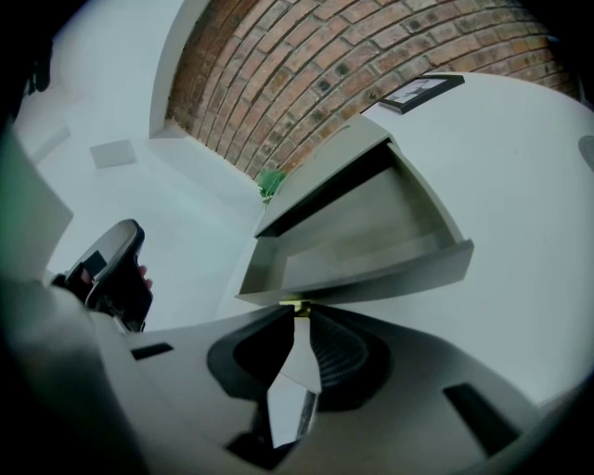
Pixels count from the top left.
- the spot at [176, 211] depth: 0.494 meters
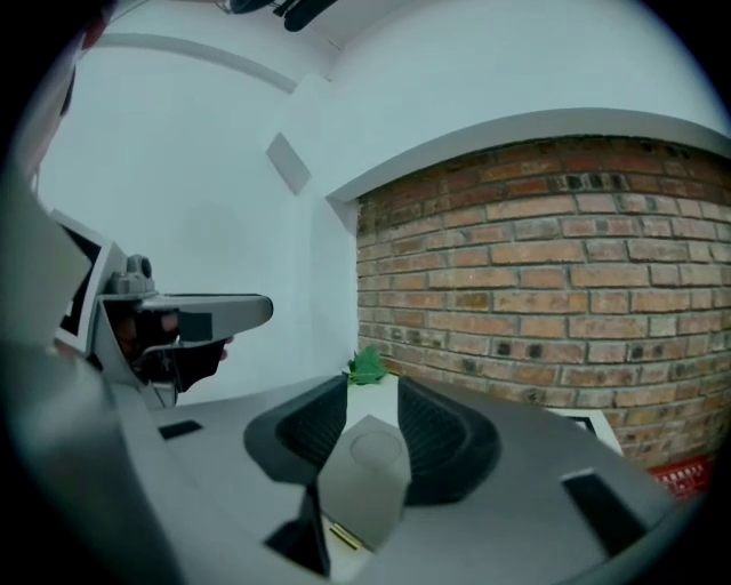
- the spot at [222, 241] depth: 0.440 meters
